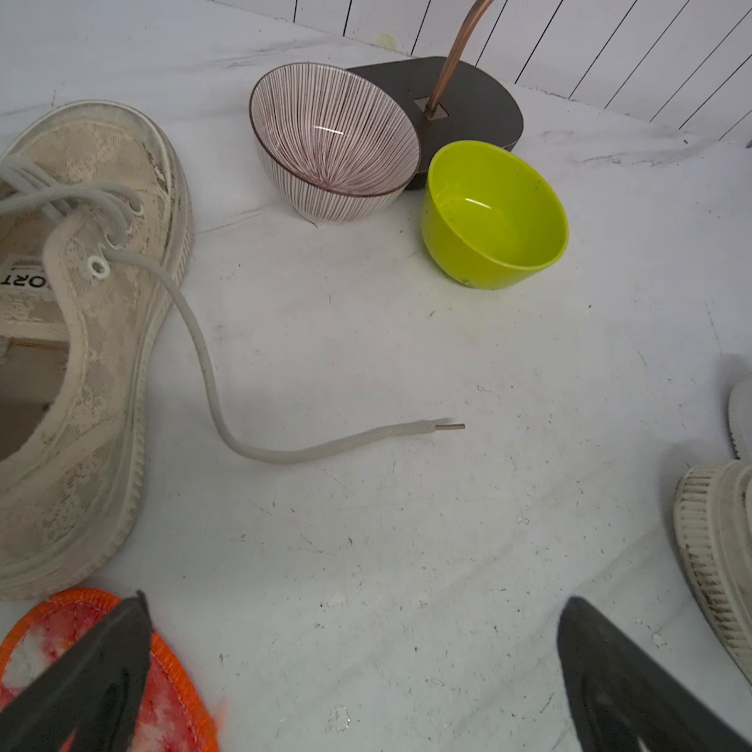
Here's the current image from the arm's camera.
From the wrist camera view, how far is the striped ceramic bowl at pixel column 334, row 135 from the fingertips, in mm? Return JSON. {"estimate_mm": 311}
